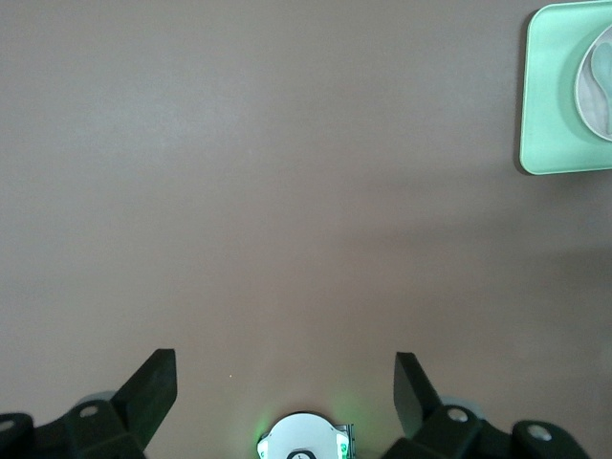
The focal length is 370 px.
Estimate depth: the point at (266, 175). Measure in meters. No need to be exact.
Somewhere near 0.64m.
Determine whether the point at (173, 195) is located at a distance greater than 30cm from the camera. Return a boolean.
true
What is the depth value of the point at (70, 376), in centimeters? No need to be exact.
71cm or so.
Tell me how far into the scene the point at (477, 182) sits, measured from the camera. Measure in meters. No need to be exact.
I'd say 0.65m.
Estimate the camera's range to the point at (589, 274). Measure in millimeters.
700mm or so.
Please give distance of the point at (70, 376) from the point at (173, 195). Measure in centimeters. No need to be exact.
I get 42cm.
